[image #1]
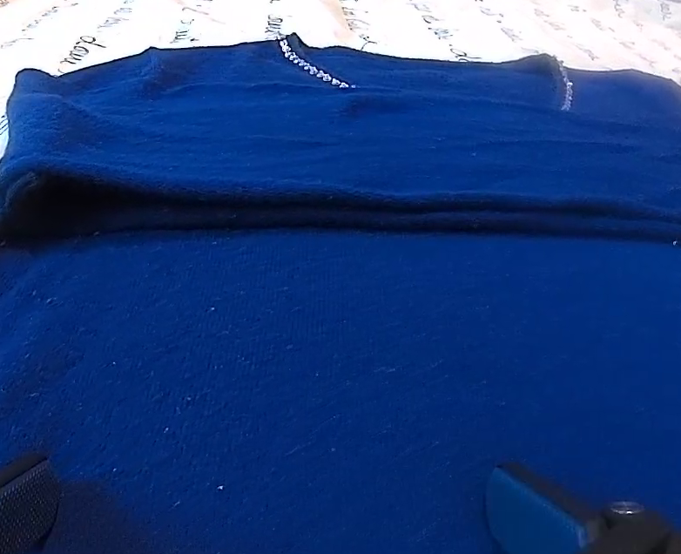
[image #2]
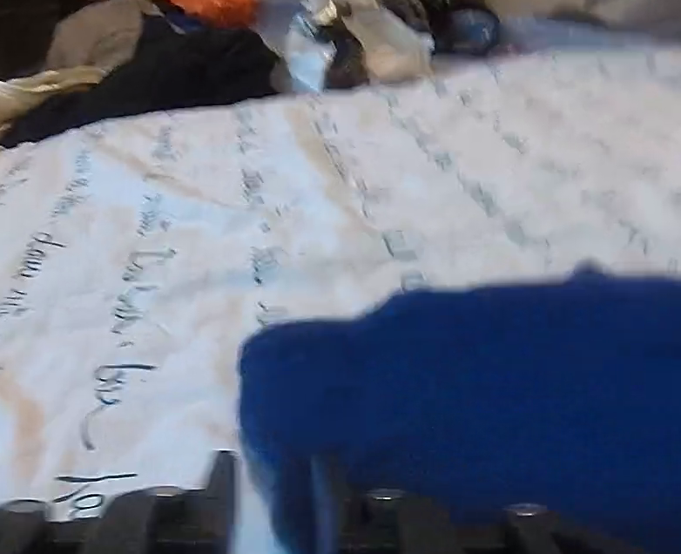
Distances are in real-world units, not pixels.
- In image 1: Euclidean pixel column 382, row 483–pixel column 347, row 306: 64 mm
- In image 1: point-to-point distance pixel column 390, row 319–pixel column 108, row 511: 100 mm
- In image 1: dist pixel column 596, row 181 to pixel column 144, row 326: 196 mm
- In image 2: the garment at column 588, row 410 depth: 182 mm
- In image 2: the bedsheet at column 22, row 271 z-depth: 331 mm
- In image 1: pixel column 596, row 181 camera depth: 266 mm
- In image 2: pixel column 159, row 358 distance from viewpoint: 258 mm
